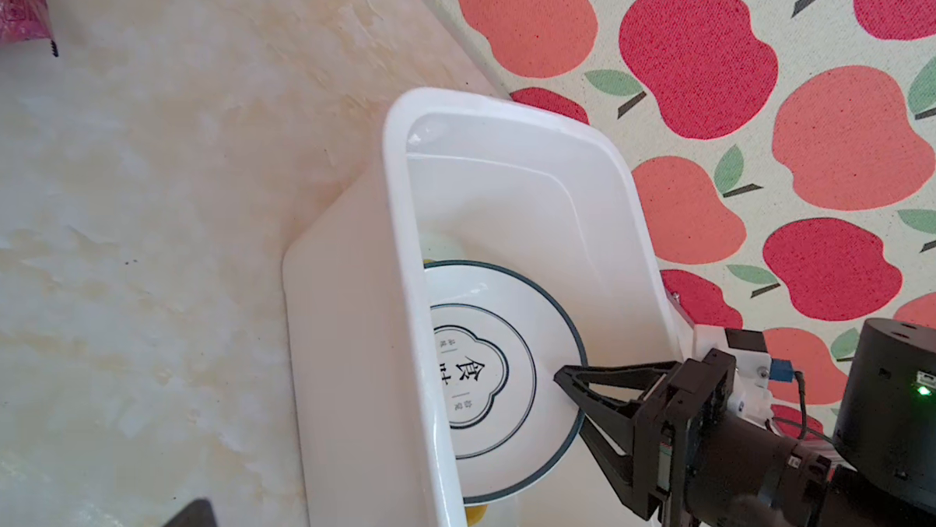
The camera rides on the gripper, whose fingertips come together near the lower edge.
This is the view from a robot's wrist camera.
- Give me the side offset to the plate seen at (x=504, y=332), measured from the fingertips. [cm]
- It's 1.9cm right.
- Along the approach direction, how far is the plate seen at (x=504, y=332) past the fingertips? [cm]
- 22.4cm in the pointing direction.
